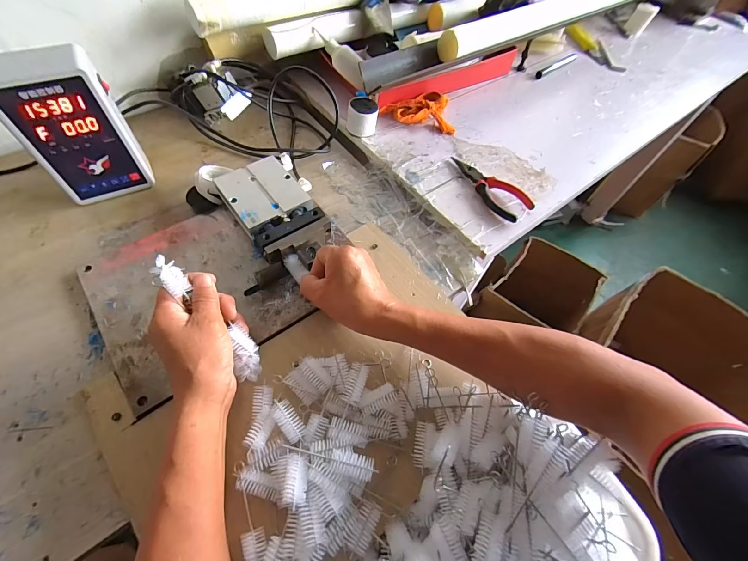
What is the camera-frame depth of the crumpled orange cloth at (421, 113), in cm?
64.2
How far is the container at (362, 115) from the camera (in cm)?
59.8
